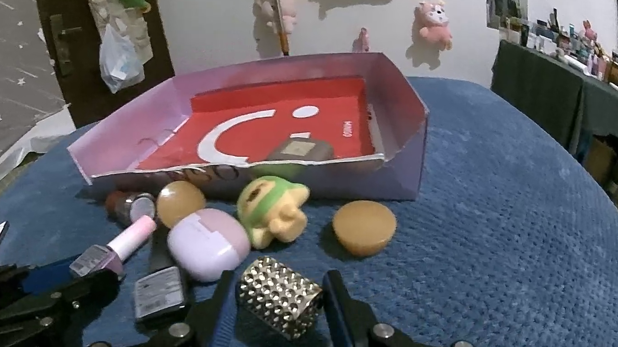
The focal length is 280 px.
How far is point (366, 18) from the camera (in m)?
1.073
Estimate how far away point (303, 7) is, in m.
1.091
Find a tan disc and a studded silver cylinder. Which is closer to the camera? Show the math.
Tan disc: pixel (363, 225), depth ~ 15.7 cm
Studded silver cylinder: pixel (284, 299), depth ~ 10.2 cm
Depths: 10.2 < 15.7
Closer to the camera: studded silver cylinder
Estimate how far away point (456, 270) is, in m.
0.137
